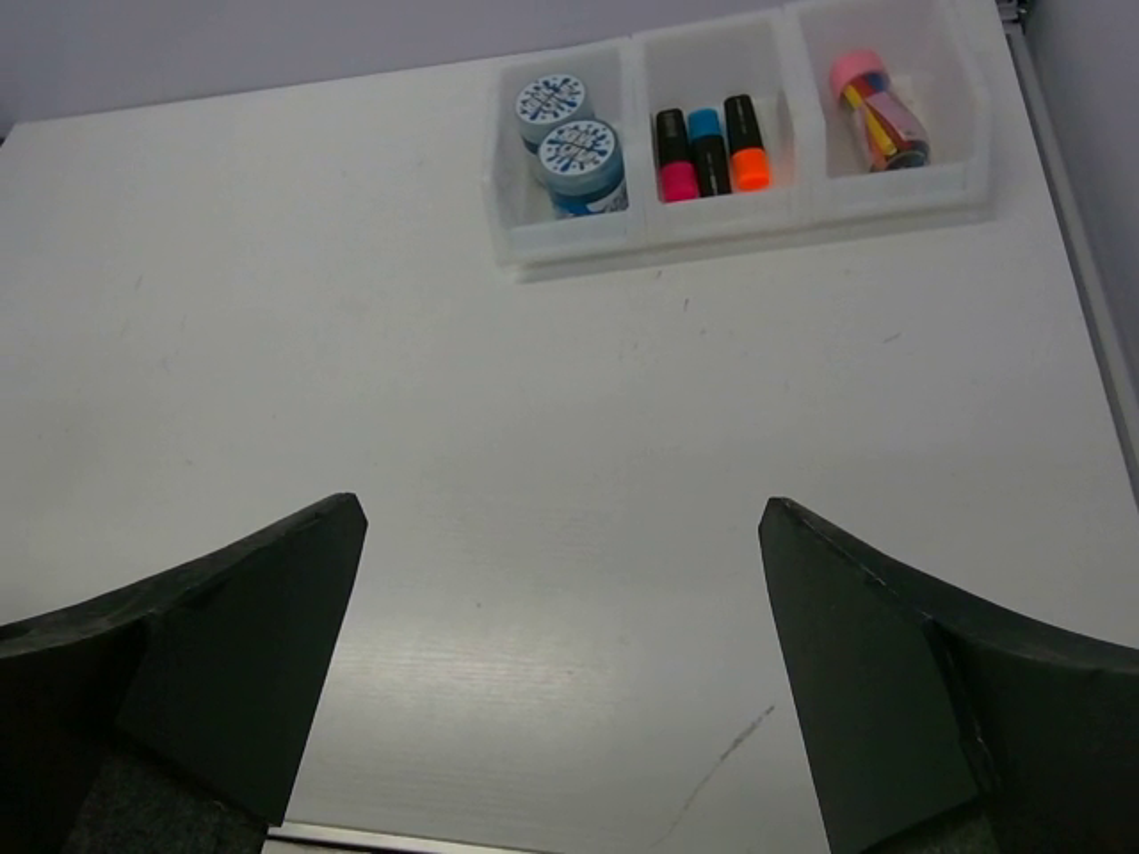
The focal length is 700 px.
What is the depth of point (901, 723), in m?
0.083
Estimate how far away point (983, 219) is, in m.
0.511
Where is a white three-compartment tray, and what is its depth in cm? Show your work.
Position in the image: (947, 80)
Edges: (485, 165), (988, 97)
Size in the image = sqrt((988 - 485)^2 + (165 - 97)^2) = 508 px
Actual size ≈ 36.2 cm
Depth = focal length * actual size / size in the image = 700 * 36.2 / 508 = 49.9 cm
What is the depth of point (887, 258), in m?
0.513
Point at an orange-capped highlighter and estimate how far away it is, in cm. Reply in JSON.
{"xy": [744, 141], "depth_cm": 57.0}
